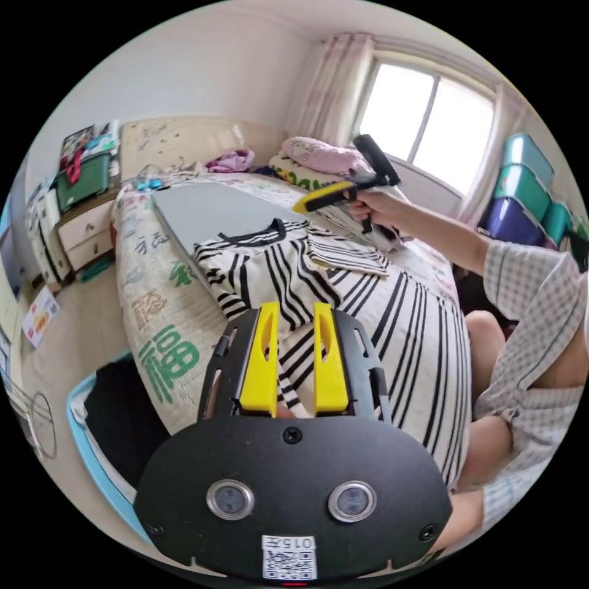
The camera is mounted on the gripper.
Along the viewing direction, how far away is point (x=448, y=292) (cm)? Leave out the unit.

59.7

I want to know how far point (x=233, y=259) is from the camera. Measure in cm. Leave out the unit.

37.2

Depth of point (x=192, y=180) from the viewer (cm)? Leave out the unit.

103.1

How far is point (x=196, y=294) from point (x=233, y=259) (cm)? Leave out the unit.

11.5

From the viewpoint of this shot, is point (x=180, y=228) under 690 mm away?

Yes.

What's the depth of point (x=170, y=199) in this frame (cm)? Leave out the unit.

66.0

